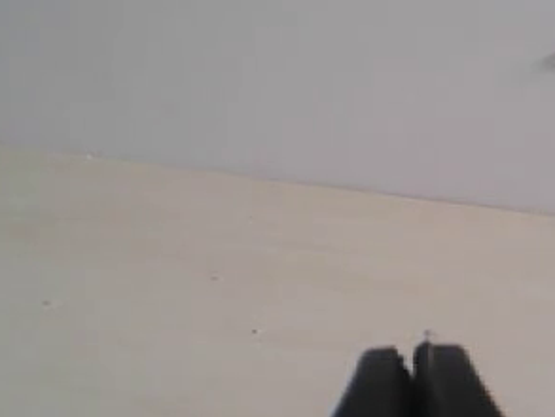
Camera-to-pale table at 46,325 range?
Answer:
512 mm.
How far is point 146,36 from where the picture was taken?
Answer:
642 mm.
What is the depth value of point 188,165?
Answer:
692 mm.
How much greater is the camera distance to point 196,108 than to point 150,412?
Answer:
213 mm.
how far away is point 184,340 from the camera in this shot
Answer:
509 mm.
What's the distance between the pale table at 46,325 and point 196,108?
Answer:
213 mm.
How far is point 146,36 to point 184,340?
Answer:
232 mm.
